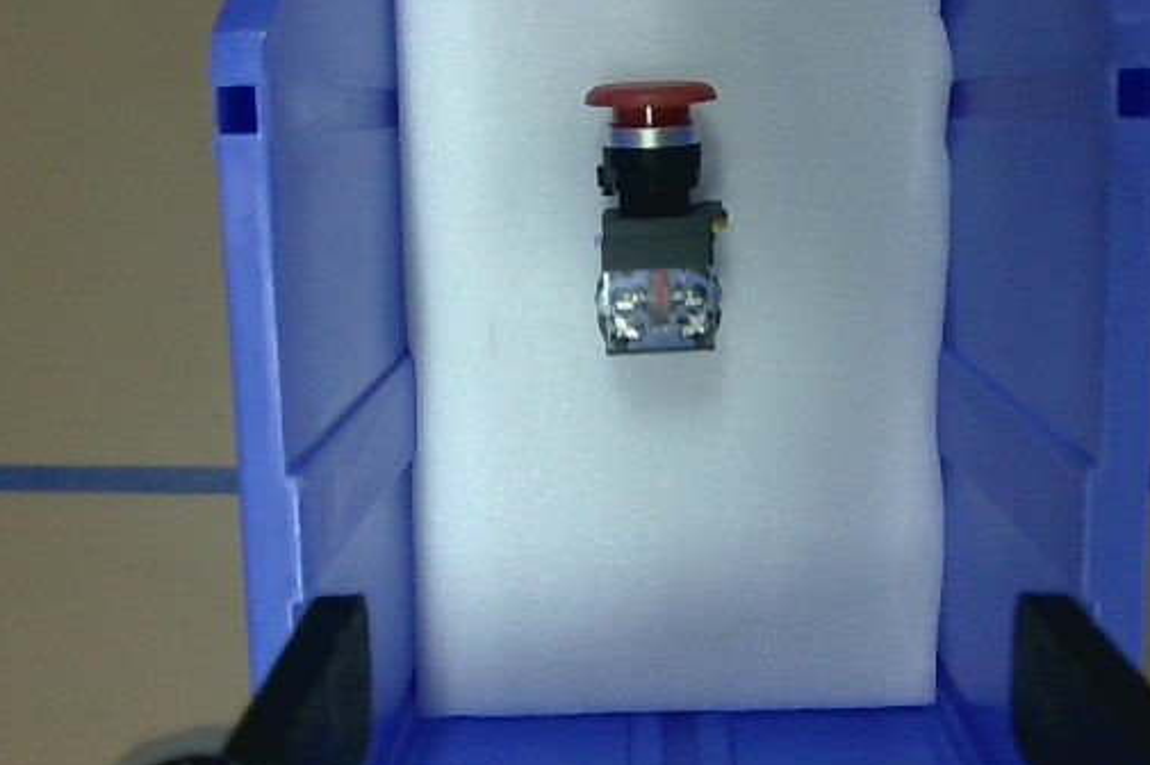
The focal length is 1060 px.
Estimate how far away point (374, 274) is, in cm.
31.4
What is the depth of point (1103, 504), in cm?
24.6
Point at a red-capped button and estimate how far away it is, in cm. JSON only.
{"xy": [641, 101], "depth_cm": 31.8}
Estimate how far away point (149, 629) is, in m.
0.384
